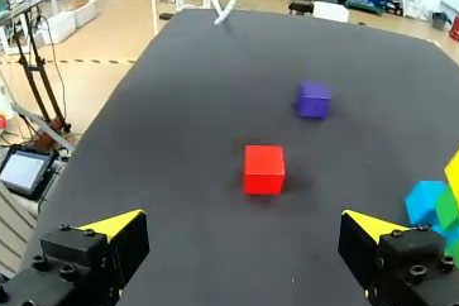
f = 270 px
Prompt: Planning a pinch grasp on the loose red cube: how wide is it?
a: 0.7 centimetres b: 1.6 centimetres c: 6.8 centimetres d: 3.2 centimetres
Response: d: 3.2 centimetres

Prompt: From where this photo was taken, how far away is the loose red cube?
a: 9.8 centimetres b: 20.5 centimetres c: 14.2 centimetres d: 6.7 centimetres
Response: b: 20.5 centimetres

